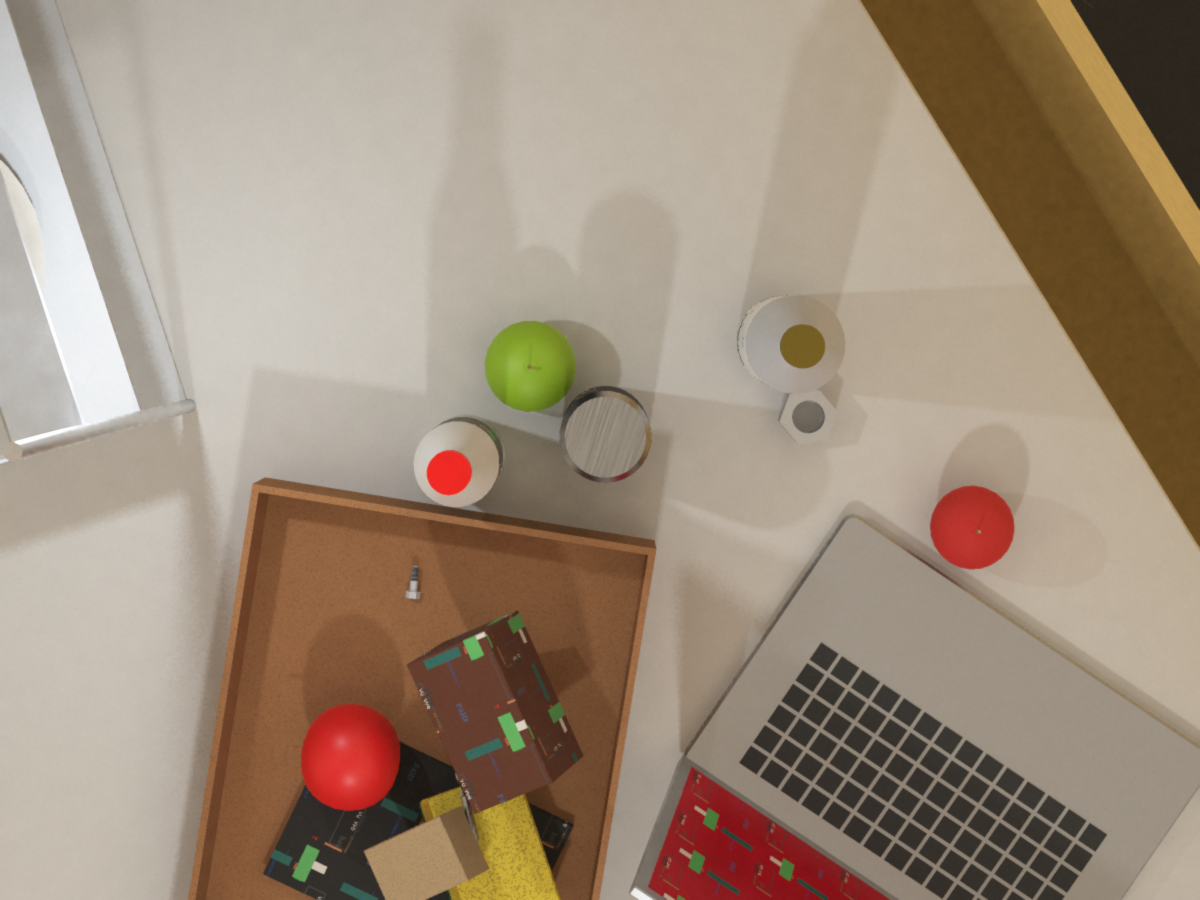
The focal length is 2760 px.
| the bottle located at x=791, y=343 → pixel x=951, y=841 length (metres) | 0.46 |
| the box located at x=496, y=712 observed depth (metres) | 1.98 |
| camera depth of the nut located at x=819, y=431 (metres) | 2.08 |
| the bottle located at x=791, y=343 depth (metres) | 1.87 |
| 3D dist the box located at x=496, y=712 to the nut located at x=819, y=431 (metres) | 0.33 |
